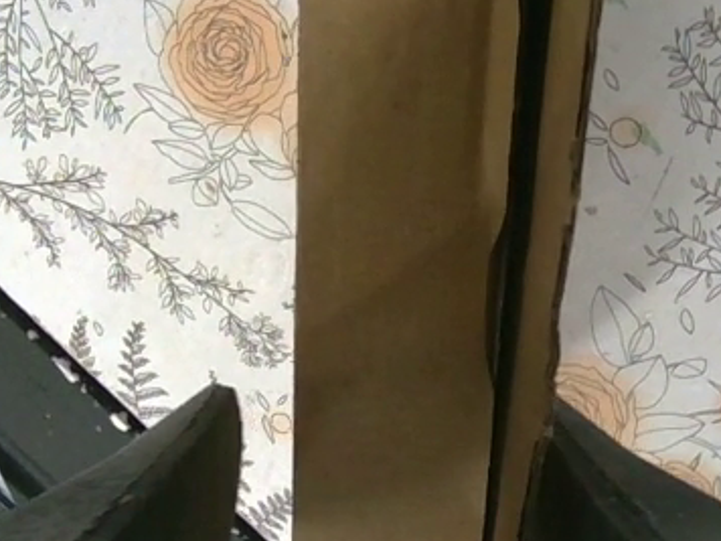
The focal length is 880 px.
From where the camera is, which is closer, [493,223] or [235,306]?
[493,223]

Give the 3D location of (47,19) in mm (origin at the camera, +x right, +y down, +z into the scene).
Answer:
(-92, -74, 261)

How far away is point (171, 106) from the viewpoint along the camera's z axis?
10.29 inches

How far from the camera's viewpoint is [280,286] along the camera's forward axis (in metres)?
0.271

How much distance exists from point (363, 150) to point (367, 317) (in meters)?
0.023

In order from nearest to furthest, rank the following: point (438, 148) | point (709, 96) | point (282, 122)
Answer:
1. point (438, 148)
2. point (709, 96)
3. point (282, 122)

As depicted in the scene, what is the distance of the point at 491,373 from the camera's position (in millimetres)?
121

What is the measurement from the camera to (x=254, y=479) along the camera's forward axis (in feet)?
0.968

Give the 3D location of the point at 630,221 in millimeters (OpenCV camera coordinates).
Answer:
(75, -13, 243)

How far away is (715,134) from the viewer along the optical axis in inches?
9.09

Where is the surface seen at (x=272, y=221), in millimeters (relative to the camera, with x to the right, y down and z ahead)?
(-26, -15, 266)

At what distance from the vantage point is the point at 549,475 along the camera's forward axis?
4.76 inches

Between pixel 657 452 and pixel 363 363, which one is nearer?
pixel 363 363

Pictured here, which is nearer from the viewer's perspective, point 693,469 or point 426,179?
point 426,179

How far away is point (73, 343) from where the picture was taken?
294 mm

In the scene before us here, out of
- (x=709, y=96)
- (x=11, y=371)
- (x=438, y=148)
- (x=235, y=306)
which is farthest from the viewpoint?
(x=11, y=371)

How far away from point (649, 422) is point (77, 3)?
8.21 inches

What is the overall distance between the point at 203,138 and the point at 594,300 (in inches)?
4.89

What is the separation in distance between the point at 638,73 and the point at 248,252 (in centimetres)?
12.4

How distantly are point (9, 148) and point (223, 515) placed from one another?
179 millimetres

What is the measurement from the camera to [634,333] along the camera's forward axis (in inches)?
9.91

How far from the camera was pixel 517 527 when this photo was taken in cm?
12.8

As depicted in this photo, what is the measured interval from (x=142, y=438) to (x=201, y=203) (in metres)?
0.164
